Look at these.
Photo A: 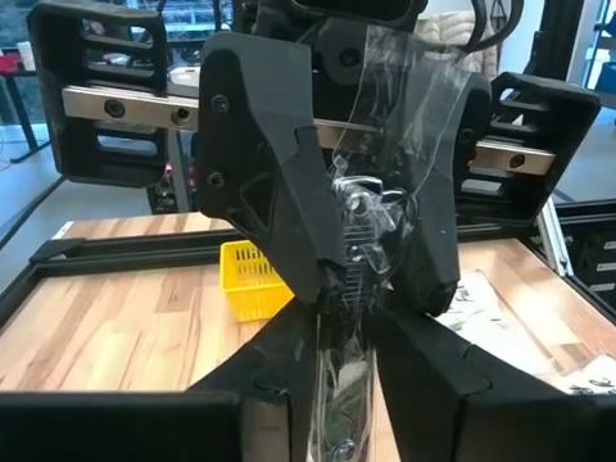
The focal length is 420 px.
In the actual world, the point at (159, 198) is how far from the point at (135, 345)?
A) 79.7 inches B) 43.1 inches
A)

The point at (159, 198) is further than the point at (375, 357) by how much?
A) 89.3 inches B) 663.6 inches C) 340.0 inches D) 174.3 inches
A)

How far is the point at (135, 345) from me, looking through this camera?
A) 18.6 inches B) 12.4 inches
A)

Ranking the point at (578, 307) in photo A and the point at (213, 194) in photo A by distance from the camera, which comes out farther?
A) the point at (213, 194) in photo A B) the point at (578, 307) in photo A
B)

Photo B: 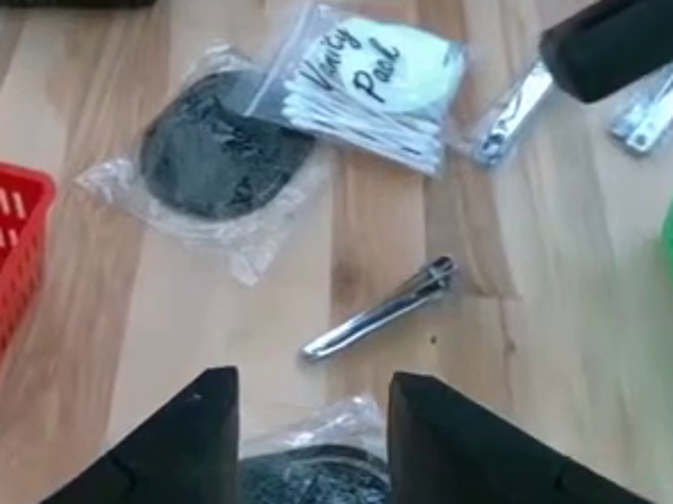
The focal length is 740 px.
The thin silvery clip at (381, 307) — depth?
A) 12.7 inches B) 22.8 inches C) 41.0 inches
A)

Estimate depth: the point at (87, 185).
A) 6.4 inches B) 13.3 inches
B)

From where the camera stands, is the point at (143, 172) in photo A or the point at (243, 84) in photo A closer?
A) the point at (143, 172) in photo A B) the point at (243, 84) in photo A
B)

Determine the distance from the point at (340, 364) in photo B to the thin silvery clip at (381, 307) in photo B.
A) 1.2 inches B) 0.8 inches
A)

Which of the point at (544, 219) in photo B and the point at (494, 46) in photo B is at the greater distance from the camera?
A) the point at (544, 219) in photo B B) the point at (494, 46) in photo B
B)

